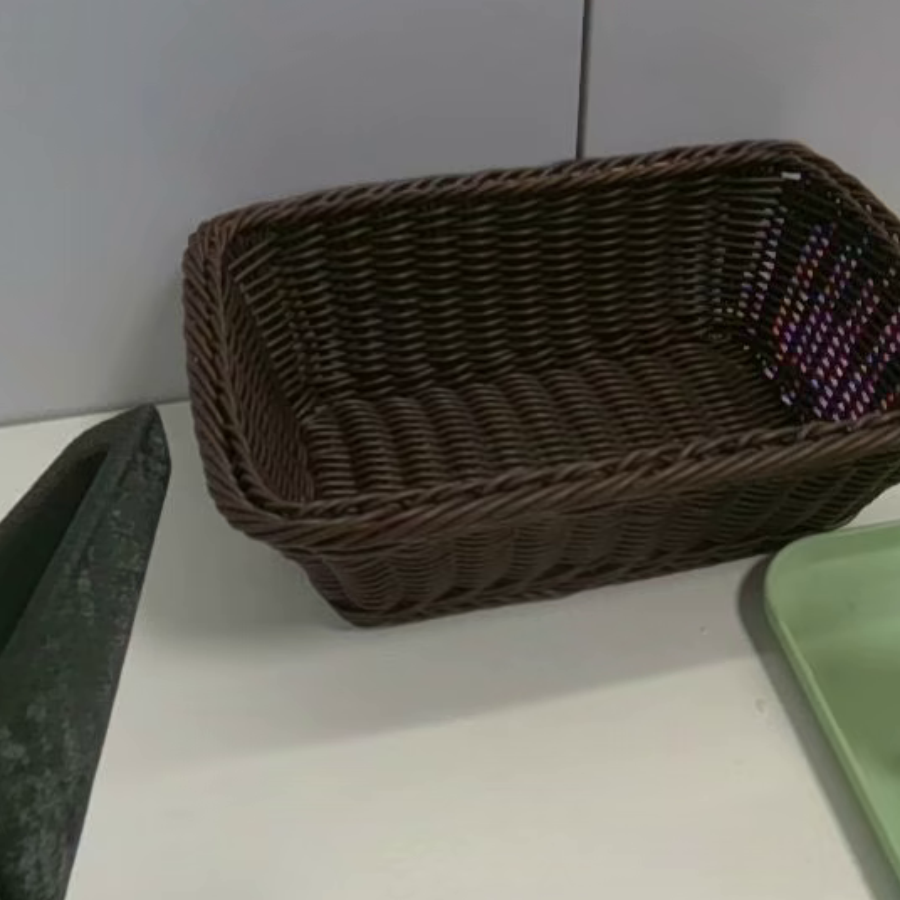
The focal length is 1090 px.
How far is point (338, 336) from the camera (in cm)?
50.7
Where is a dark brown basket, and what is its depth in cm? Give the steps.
Pixel: (576, 375)
Opposite edges: (564, 163), (633, 578)
Apparent size = √((633 - 564)² + (578 - 163)²) = 421 px
True size ≈ 18.9 cm
Depth = focal length × true size / apparent size = 1090 × 18.9 / 421 = 48.9 cm
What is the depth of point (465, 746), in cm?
39.8
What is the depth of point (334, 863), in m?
0.367
